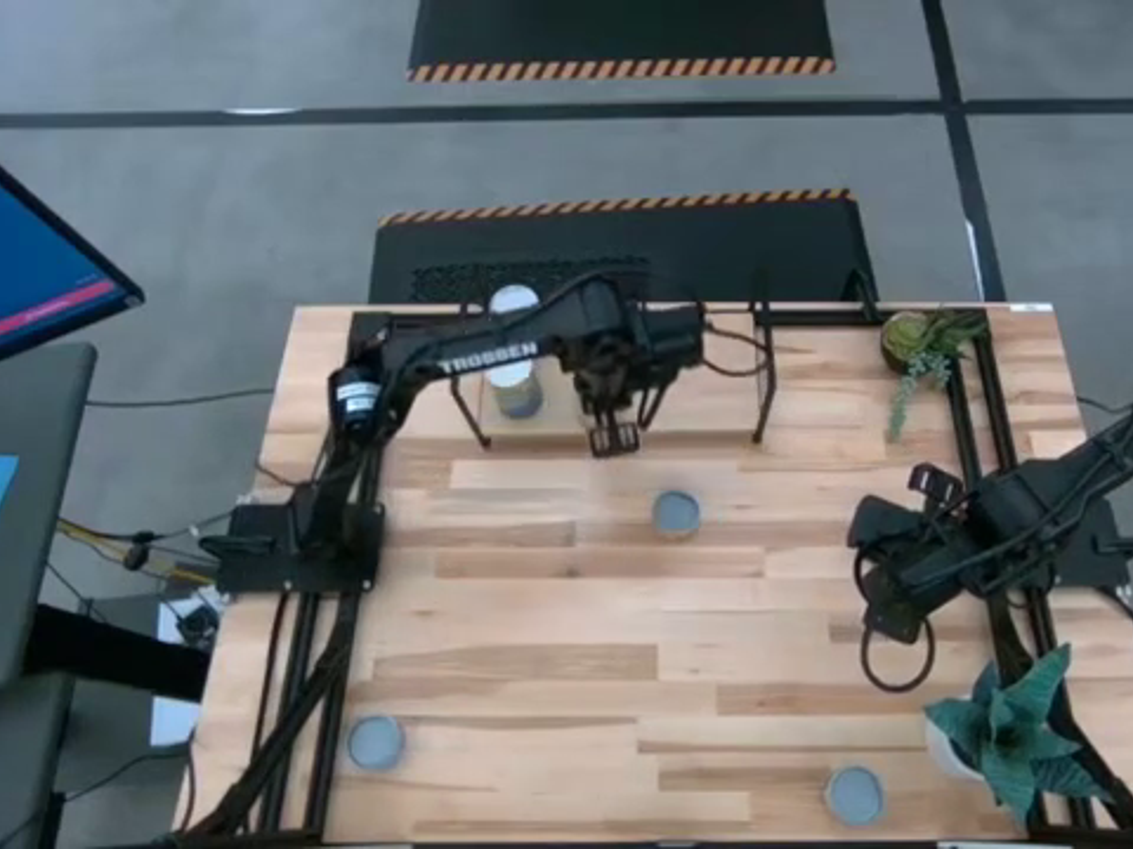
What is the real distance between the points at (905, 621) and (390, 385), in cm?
49.8
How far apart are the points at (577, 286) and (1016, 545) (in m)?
0.442
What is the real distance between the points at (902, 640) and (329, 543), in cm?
66.7
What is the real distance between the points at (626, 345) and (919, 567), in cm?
32.7
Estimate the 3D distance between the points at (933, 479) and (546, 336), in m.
0.417
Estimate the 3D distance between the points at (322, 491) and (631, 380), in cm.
36.6
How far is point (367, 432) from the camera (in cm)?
71.2
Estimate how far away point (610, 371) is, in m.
0.767
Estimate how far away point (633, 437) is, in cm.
86.2
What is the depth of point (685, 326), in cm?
77.2
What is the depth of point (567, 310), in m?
0.706
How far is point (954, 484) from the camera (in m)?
0.776
